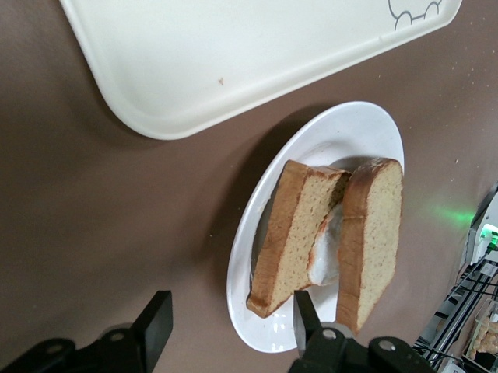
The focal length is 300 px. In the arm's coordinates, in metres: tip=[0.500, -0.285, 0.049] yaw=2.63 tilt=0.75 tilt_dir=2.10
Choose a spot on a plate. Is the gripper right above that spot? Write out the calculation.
Plate: at (257, 326)
Where the gripper would land: (186, 257)
Gap right in the picture: about 0.039 m
Gap up in the picture: about -0.071 m
Picture right, in the arm's axes = (cos(yaw), sin(yaw)) = (cos(2.63), sin(2.63)) = (-0.872, 0.490)
Picture up, in the arm's axes = (-sin(yaw), cos(yaw)) = (-0.490, -0.872)
Move = gap right * picture right + gap up * picture up = 0.039 * (-0.872, 0.490) + (-0.071) * (-0.490, -0.872) = (0.001, 0.081) m
Target = tip + move = (0.500, -0.285) + (0.001, 0.081) = (0.501, -0.204) m
Length of the move = sqrt(0.001^2 + 0.081^2) = 0.081 m
Lined up (within 0.02 m)? 0.081 >= 0.02, so no
